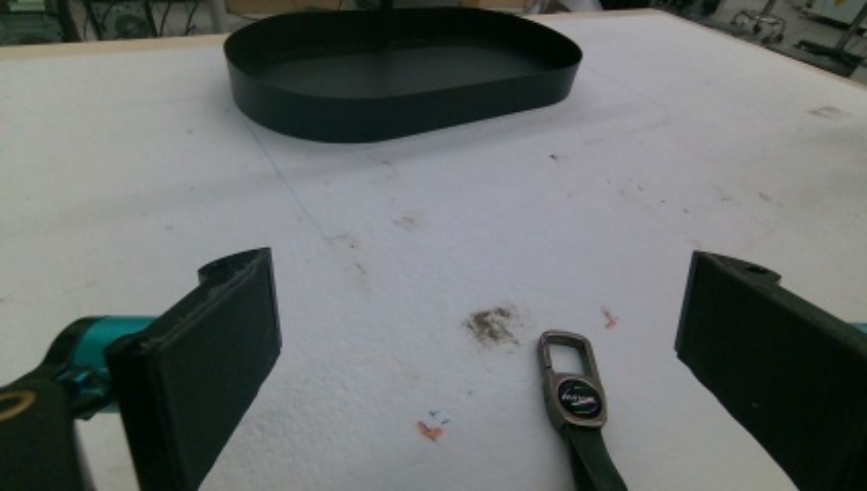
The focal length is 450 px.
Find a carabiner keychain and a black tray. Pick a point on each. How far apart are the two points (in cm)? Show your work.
Carabiner keychain: at (575, 408), depth ≈ 15.7 cm
Black tray: at (356, 76), depth ≈ 35.3 cm
Offset in the image plane ≈ 22.2 cm
Depth offset = 35.3 − 15.7 = 19.6 cm
Total distance = √(offset in the image plane² + depth offset²) = √(22.2² + 19.6²) = 29.6 cm
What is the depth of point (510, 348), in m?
0.182
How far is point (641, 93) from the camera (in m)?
0.413
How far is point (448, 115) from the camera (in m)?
0.306
